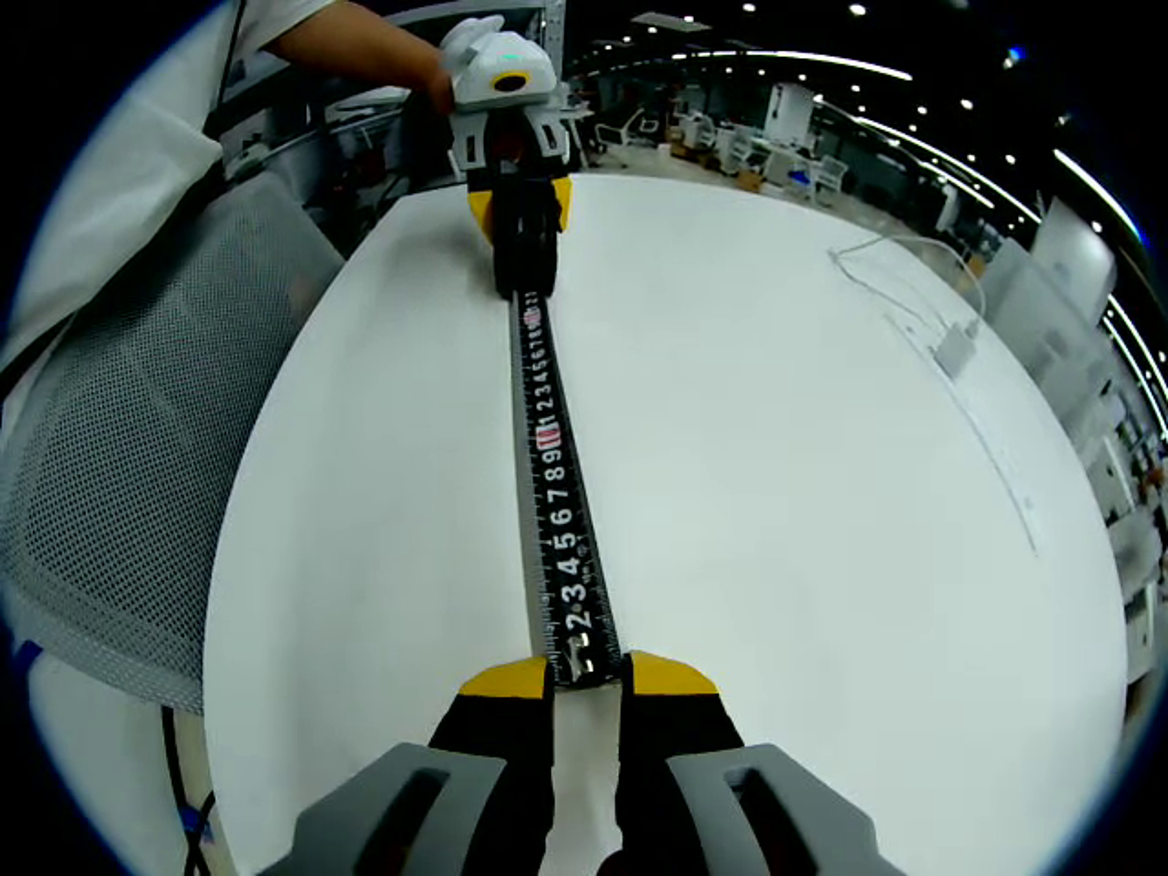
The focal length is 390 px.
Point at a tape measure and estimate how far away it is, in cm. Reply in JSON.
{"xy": [561, 555], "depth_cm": 13.9}
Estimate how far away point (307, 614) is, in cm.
12.2
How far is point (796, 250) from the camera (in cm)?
38.0
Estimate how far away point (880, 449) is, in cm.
19.8
